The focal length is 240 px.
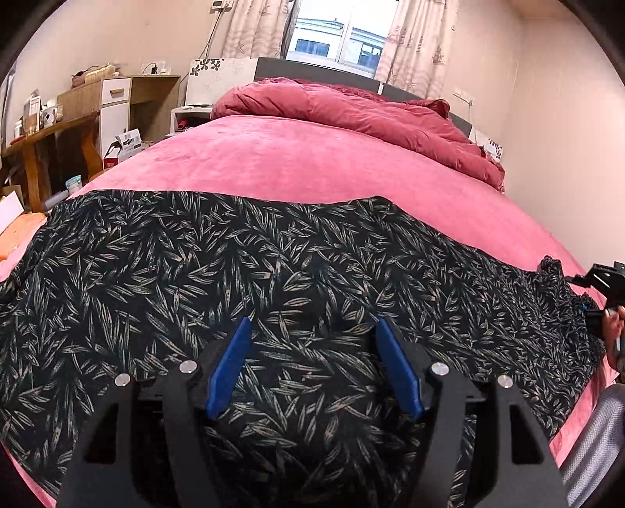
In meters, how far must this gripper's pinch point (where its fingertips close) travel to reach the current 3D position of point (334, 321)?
0.01

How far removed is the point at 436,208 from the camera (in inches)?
13.10

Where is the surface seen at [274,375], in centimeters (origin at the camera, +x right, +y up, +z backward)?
(-1.6, -5.1, -9.9)

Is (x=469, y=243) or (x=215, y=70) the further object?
(x=215, y=70)

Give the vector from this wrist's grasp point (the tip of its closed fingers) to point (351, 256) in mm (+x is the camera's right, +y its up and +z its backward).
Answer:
(31, 39, -48)

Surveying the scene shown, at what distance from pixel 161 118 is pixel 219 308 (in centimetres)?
225.7

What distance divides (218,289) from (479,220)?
46.5 cm

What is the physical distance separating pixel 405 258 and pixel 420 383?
5.47 inches

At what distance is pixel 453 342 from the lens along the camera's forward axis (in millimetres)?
137

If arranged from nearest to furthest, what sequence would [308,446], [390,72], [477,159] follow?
1. [308,446]
2. [477,159]
3. [390,72]

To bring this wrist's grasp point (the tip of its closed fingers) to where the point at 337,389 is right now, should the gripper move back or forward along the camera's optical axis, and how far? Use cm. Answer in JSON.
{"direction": "back", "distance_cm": 3.1}

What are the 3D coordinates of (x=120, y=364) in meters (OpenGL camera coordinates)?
(-0.082, -0.044, -0.072)

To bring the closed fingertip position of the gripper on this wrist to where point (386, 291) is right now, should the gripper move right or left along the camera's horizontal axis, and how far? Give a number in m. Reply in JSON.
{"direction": "right", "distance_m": 0.052}

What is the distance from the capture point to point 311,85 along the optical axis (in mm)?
1225

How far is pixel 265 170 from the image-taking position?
294 mm

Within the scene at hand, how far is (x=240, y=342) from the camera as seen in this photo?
9.3 cm

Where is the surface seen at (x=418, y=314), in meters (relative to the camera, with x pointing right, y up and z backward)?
(0.075, -0.036, -0.152)

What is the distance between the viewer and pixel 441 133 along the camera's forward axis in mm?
1263

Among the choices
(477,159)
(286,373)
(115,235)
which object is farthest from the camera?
(477,159)

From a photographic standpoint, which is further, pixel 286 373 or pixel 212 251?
pixel 212 251

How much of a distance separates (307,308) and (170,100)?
7.398 feet

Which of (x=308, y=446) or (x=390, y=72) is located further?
(x=390, y=72)

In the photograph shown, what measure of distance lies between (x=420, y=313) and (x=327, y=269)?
0.239 feet

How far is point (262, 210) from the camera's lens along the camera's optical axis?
18.8 cm

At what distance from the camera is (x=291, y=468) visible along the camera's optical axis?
6.7cm

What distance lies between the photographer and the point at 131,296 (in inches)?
3.96

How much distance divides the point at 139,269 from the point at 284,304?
0.298 feet
